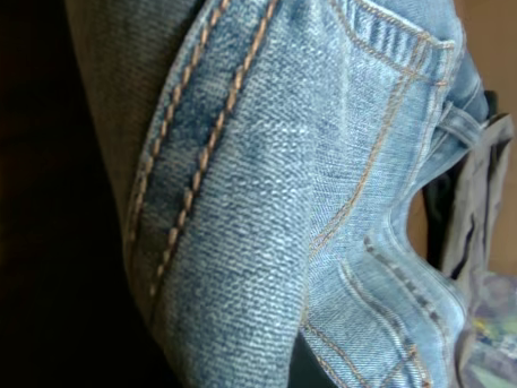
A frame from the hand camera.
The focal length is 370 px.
1. my fingertips and the jeans located at <263, 137>, less than 9.7 cm apart?
yep
